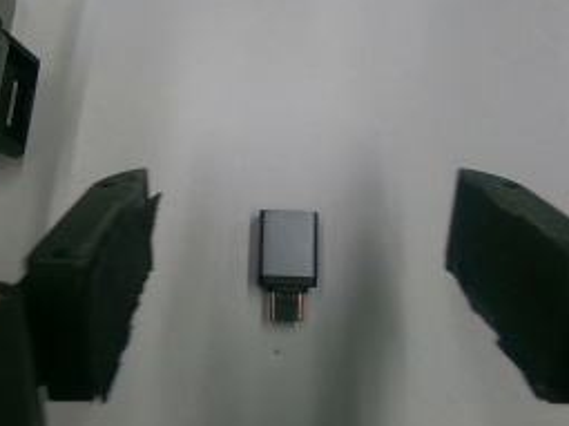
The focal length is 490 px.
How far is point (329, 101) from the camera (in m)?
0.14
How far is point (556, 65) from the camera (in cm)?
14.4
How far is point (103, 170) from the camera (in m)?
0.13
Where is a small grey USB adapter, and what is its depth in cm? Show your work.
Location: (286, 226)
Edges: (286, 320), (289, 211)
Apparent span = √((289 − 286)² + (320 − 211)²) = 109 px
Physical span ≈ 2.7 cm
Depth = focal length × physical span / apparent span = 490 × 2.7 / 109 = 12.1 cm
